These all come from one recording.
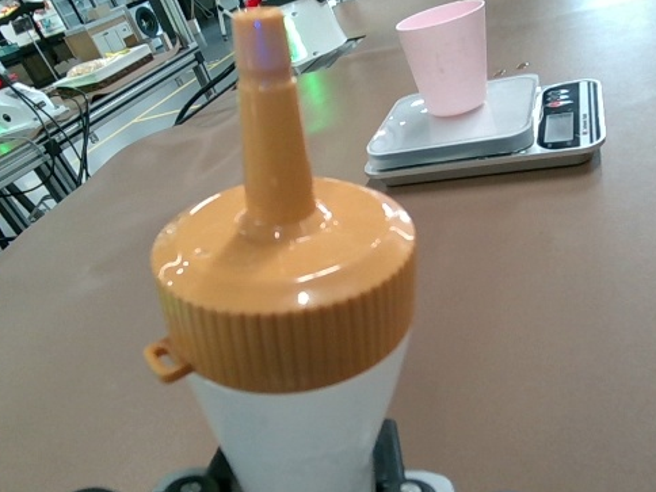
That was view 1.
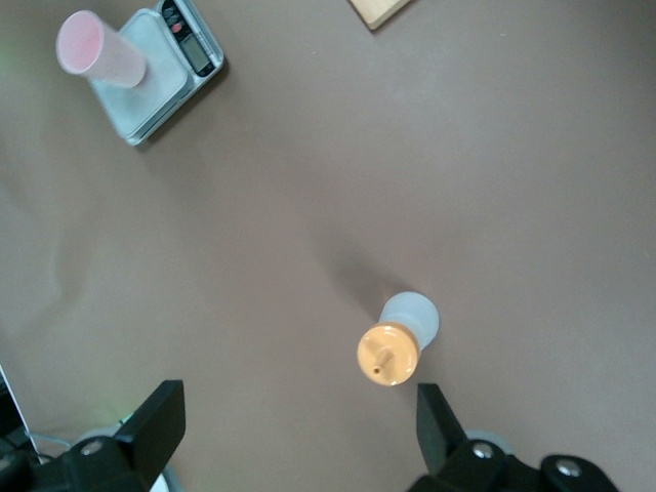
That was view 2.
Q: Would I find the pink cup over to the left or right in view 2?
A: left
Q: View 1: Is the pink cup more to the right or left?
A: right
